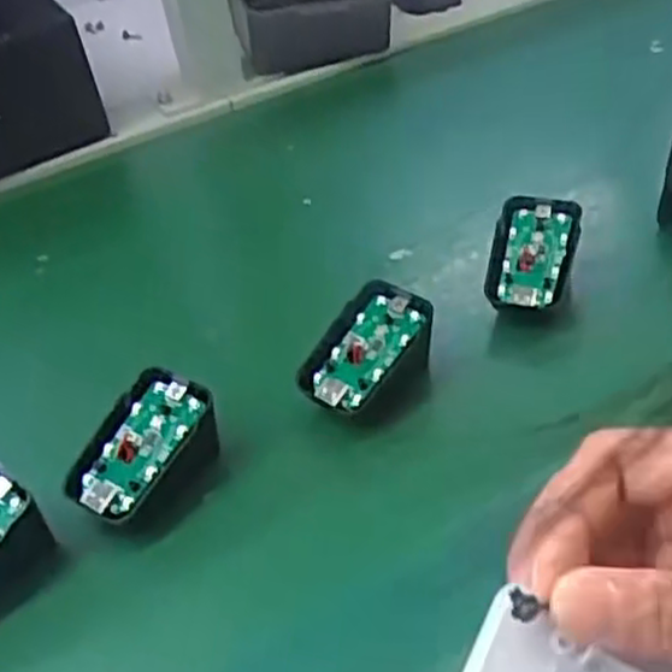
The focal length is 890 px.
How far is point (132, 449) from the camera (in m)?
0.38
